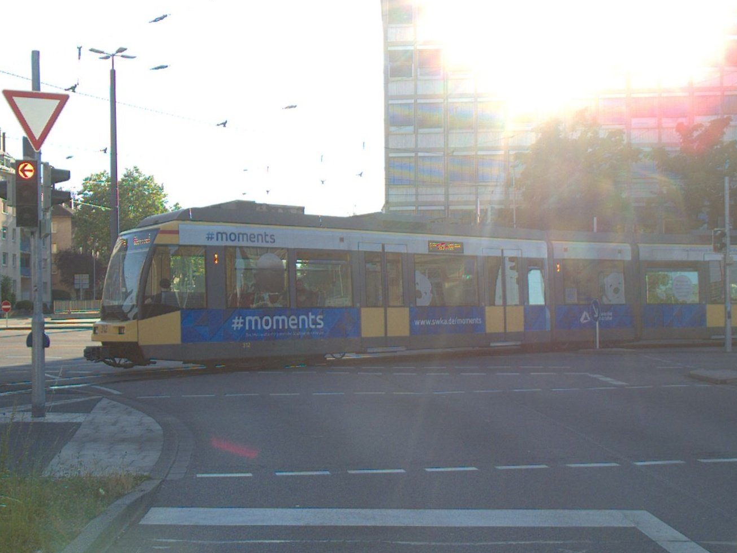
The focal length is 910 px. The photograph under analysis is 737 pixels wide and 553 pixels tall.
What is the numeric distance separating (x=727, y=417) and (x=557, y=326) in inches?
542

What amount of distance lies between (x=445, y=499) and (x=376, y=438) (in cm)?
294

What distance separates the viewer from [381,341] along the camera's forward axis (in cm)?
2145

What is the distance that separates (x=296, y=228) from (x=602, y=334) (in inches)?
425

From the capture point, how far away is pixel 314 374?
18215mm

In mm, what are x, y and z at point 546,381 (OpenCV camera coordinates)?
(3254, 1842, 16822)

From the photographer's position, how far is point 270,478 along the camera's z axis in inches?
303

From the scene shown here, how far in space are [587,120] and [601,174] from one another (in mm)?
8452

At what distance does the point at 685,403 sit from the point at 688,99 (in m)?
45.5

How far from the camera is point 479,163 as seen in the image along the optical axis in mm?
55408

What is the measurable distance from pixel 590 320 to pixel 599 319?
206cm

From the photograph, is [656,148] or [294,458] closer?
[294,458]

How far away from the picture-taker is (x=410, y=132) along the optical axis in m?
55.7

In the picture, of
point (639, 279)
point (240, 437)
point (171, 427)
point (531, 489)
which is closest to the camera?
point (531, 489)

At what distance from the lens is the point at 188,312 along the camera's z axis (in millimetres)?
18306

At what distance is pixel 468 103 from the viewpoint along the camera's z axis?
55473 mm

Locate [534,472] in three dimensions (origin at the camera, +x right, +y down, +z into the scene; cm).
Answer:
(148, 167, 821)

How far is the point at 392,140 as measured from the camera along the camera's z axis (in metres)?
55.7

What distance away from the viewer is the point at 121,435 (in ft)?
33.2

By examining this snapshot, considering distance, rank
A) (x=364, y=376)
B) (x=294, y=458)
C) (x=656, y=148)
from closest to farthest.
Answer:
(x=294, y=458) → (x=364, y=376) → (x=656, y=148)

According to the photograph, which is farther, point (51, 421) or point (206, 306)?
point (206, 306)

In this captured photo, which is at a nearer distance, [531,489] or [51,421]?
[531,489]

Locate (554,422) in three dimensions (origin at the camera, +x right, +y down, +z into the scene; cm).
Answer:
(233, 175, 1153)
